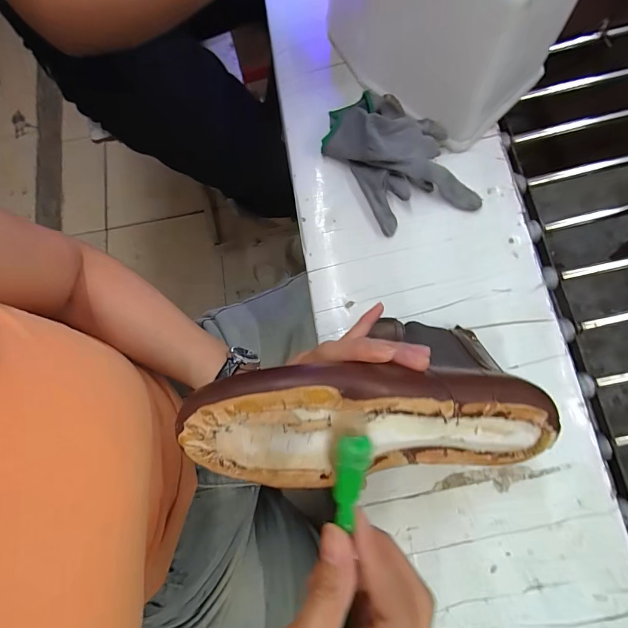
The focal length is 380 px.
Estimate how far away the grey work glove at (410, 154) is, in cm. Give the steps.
Edges: (366, 90), (459, 210)
Real size ≈ 15.8 cm
Size in the image = √((459 - 366)² + (210 - 90)²) = 152 px
Depth = focal length · real size / size in the image = 380 · 15.8 / 152 = 39.5 cm
